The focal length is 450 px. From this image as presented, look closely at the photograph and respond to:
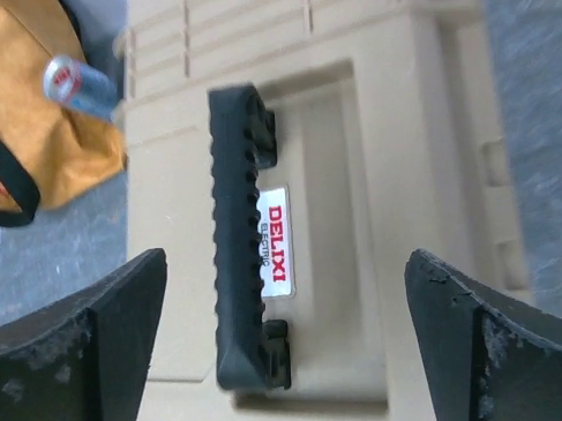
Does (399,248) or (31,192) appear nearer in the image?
(399,248)

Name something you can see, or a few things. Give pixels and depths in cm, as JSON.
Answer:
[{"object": "red label", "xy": [276, 241], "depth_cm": 24.0}]

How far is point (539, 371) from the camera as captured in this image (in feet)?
0.238

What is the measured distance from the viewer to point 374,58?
8.59 inches

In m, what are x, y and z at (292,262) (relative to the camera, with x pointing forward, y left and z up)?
(0.234, -0.006, -0.027)

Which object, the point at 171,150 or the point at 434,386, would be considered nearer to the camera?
the point at 434,386

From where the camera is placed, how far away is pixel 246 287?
19.0cm

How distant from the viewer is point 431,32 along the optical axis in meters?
0.207

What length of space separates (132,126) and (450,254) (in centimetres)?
21.2

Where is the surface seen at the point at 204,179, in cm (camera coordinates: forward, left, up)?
(25.8, 4.3, 1.8)

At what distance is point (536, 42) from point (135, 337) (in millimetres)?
414

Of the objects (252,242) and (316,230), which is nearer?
(252,242)

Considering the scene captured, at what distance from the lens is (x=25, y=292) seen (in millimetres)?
674

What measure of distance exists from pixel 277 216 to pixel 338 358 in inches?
3.08

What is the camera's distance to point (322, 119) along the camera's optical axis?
0.779 feet

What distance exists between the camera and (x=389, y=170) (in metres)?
0.206

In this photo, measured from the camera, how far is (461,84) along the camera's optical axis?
211 millimetres

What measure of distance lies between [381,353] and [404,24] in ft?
0.509
